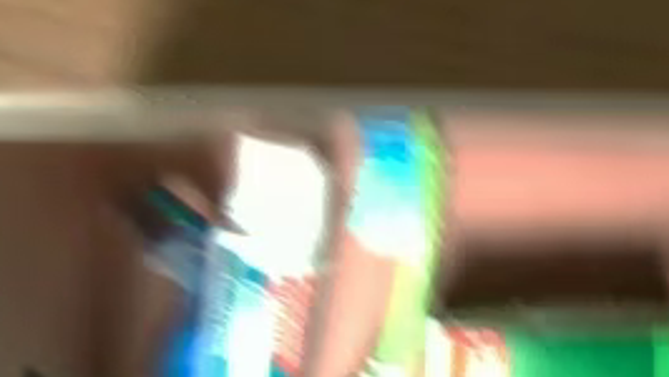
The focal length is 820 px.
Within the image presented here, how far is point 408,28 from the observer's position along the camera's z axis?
0.599 feet

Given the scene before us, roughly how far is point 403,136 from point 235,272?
0.046 meters

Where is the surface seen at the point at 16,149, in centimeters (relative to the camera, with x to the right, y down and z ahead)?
(-7.3, -0.9, 19.2)

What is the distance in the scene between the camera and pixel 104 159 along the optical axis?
19.0cm

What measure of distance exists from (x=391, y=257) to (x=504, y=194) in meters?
0.029

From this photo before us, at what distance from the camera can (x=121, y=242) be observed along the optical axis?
19.2 centimetres

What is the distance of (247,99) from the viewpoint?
18.6 centimetres

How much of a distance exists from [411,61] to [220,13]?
0.045 meters

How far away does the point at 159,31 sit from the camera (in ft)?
0.613

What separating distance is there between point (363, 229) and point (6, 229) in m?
0.084

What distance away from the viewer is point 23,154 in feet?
0.629

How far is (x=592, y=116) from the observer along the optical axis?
181mm

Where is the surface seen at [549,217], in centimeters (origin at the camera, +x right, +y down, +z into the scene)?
(4.9, 0.6, 18.3)

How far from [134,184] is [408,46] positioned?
7.0cm

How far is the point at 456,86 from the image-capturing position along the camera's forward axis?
183 millimetres

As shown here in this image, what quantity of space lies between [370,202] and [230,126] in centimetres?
3.6

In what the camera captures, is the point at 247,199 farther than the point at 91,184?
No

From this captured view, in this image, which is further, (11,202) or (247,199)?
(11,202)

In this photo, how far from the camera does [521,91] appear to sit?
18.2 cm

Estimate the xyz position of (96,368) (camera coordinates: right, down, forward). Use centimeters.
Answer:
(-5.6, 4.2, 19.7)
